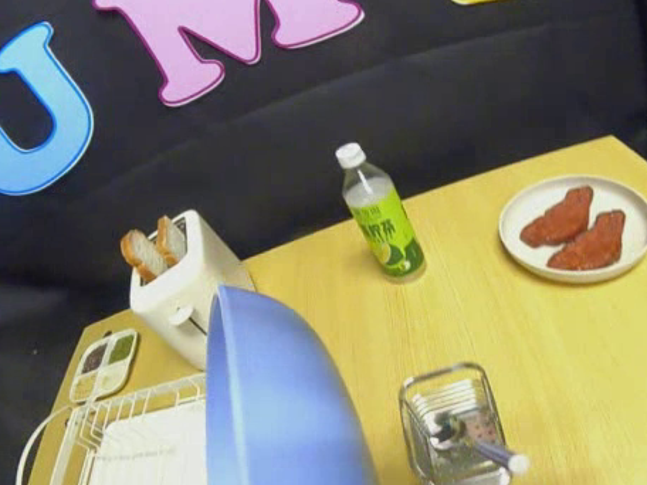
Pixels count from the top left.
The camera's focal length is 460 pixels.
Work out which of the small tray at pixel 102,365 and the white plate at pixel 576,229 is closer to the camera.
The white plate.
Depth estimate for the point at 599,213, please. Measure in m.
0.514 m.
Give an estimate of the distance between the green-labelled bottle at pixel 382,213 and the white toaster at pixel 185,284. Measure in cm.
25.3 cm.
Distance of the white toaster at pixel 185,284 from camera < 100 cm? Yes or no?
Yes.
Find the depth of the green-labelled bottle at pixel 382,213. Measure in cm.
53.0 cm.
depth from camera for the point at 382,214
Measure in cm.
52.9 cm.
